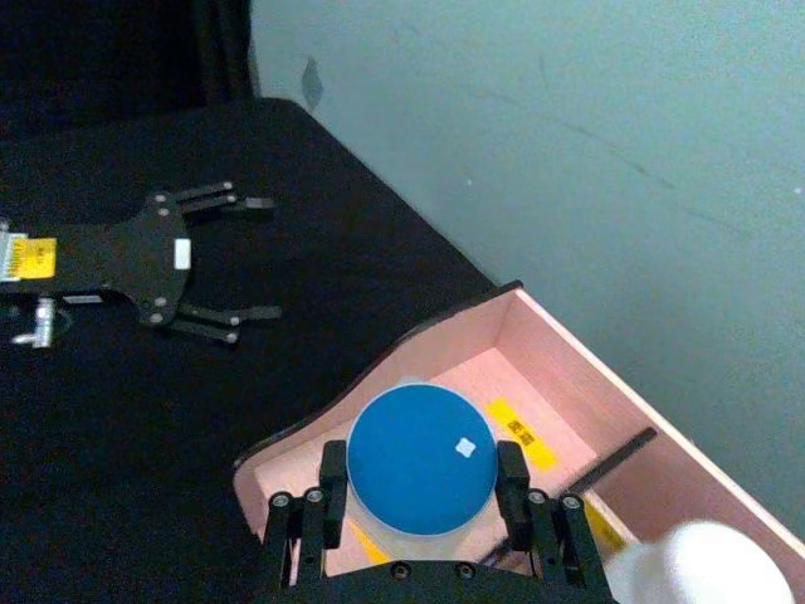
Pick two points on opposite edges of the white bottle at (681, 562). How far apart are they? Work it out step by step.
Real span ≈ 5.1 cm
Endpoints: (609, 562), (772, 562)
Span in the image = 772 - 609 = 163 px
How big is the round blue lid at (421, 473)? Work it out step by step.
Real span ≈ 4.5 cm
Endpoints: (421, 384), (421, 534)
Span in the image = 534 - 384 = 150 px
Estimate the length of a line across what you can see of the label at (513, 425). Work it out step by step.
Real span ≈ 5.0 cm
Endpoints: (492, 402), (552, 467)
Span in the image = √((552 - 492)² + (467 - 402)²) = 88 px
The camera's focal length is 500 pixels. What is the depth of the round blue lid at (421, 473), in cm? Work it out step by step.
Distance from the camera = focal length × real span / span in the image = 500 × 4.5 / 150 = 15.0 cm
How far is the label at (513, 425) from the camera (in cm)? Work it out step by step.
Distance from the camera = focal length × real span / span in the image = 500 × 5.0 / 88 = 28.4 cm
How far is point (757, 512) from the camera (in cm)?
21.4
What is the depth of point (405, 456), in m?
0.154
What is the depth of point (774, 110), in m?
0.259
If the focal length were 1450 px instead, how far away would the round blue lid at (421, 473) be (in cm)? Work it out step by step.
Distance from the camera = focal length × real span / span in the image = 1450 × 4.5 / 150 = 43.5 cm
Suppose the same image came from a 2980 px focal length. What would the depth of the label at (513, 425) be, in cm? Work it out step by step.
Distance from the camera = focal length × real span / span in the image = 2980 × 5.0 / 88 = 169.3 cm
